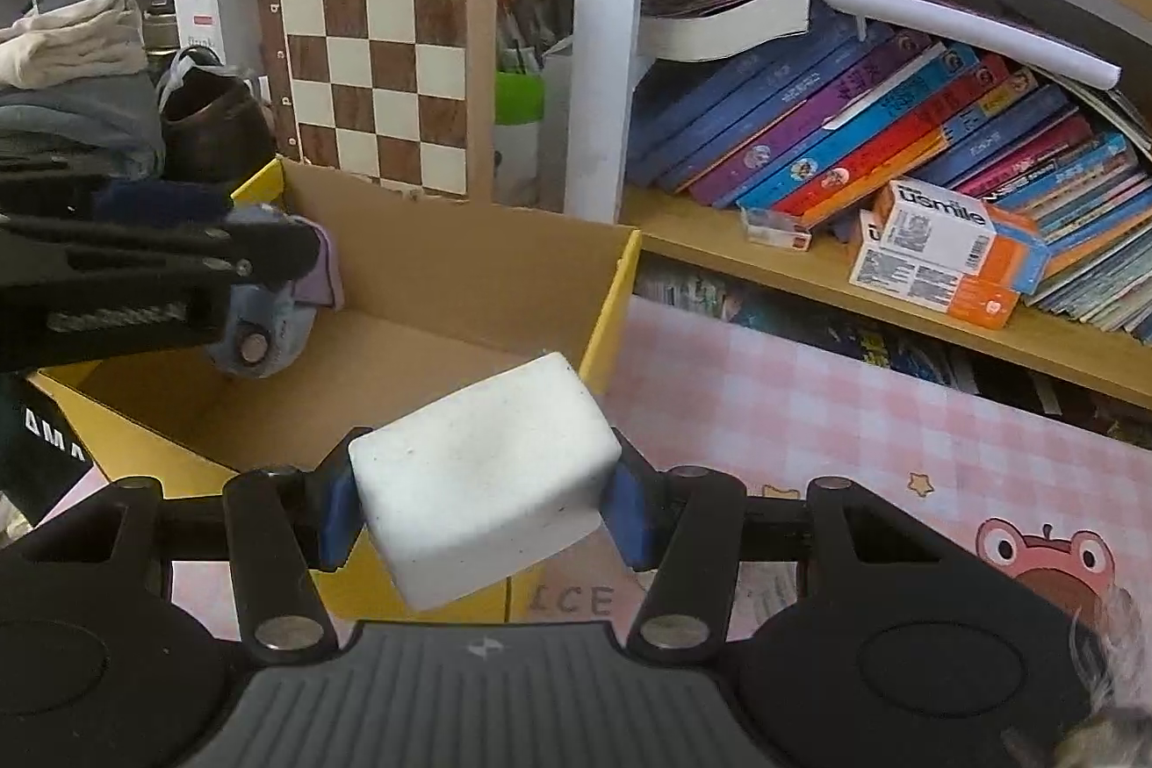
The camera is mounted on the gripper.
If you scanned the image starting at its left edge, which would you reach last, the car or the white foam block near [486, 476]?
the white foam block
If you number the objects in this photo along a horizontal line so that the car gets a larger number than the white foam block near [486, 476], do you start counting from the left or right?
right
